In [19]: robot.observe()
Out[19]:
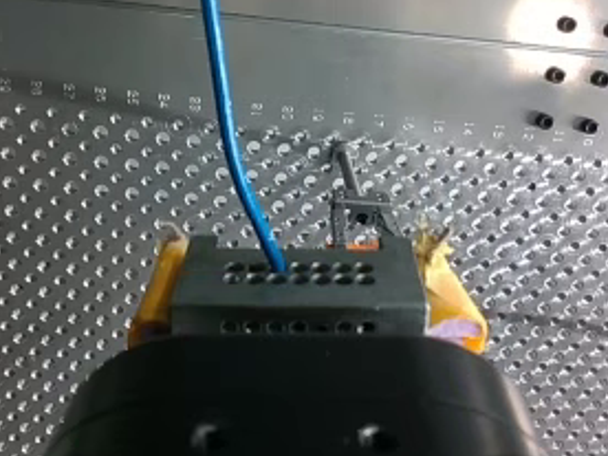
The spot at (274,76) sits 0.446 meters from the camera.
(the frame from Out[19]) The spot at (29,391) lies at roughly 0.533 meters from the camera.
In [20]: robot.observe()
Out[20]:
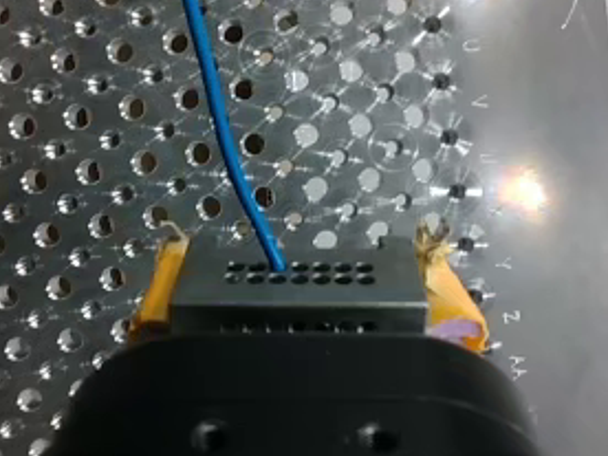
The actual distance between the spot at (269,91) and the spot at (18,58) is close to 0.092 meters.
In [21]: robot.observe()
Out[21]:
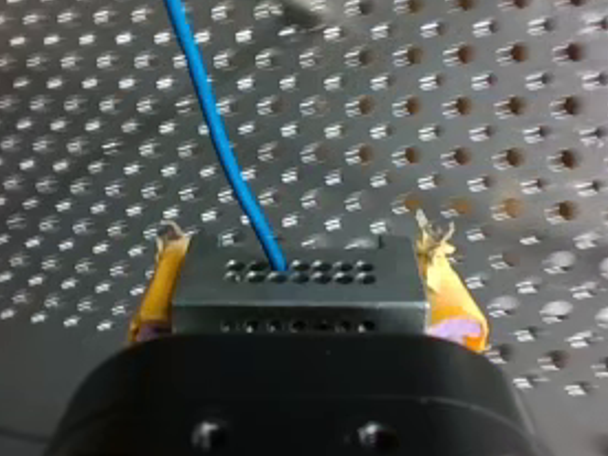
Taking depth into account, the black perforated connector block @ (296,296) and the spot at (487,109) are 0.186 meters apart.
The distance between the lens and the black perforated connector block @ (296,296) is 0.108 meters.
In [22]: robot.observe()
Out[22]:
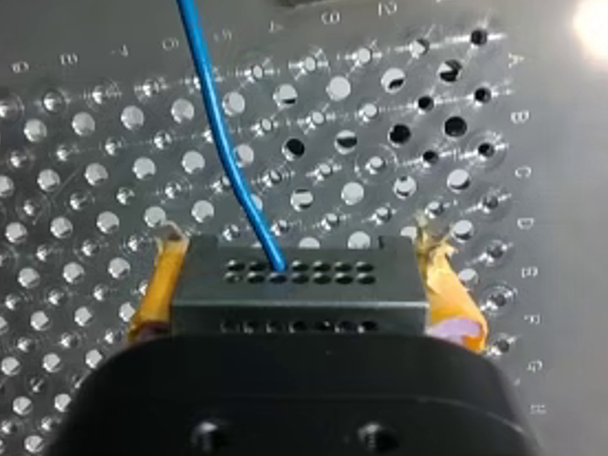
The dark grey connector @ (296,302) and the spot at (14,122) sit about 0.203 meters from each other.
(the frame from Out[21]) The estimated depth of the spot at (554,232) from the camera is 0.277 meters.
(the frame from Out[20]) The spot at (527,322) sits 0.262 meters from the camera.
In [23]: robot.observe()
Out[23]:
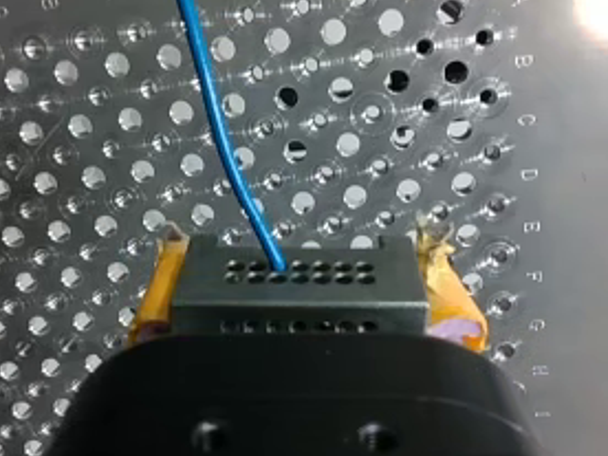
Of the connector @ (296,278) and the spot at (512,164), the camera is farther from the spot at (512,164).
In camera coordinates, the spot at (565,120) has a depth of 0.254 meters.
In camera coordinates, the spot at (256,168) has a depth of 0.257 meters.
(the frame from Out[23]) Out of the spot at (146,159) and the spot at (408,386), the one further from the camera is the spot at (146,159).
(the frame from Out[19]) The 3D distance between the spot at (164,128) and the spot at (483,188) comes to 0.229 meters.
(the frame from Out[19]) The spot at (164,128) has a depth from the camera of 0.459 meters.
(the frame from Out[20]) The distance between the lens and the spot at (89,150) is 0.247 meters.
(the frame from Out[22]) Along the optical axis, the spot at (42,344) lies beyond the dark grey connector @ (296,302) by 0.189 meters.
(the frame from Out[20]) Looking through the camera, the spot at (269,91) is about 0.247 meters away.
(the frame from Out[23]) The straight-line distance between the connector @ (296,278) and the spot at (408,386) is 0.036 meters.
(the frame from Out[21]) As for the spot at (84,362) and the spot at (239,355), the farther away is the spot at (84,362).
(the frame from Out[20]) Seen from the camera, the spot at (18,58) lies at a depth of 0.242 meters.
